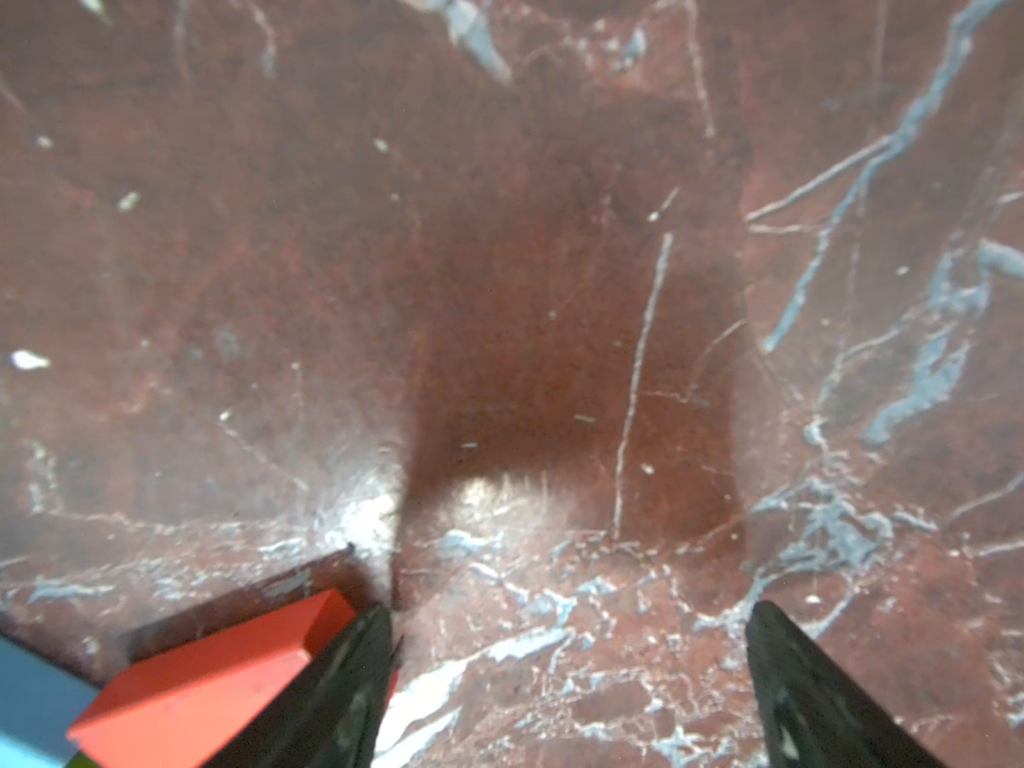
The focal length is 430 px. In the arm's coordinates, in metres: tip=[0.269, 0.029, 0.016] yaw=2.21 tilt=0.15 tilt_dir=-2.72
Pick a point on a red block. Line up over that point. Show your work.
Red block: at (175, 708)
Going straight down, the gripper lands at: (570, 595)
Gap right in the image ≈ -0.084 m
Gap up in the image ≈ -0.015 m
Image right, in the arm's axes = (cos(yaw), sin(yaw)) = (cos(2.21), sin(2.21)) = (-0.597, 0.803)
Image up, in the arm's axes = (-sin(yaw), cos(yaw)) = (-0.803, -0.597)
Move = gap right × image right + gap up × image up = -0.084 × (-0.597, 0.803) + (-0.015) × (-0.803, -0.597) = (0.062, -0.058) m
New position = tip + move = (0.269, 0.029) + (0.062, -0.058) = (0.331, -0.029) m
Length of the move = √(0.062² + (-0.058)²) = 0.085 m
Lined up already (within 0.02 m)? 0.085 ≥ 0.02, so no
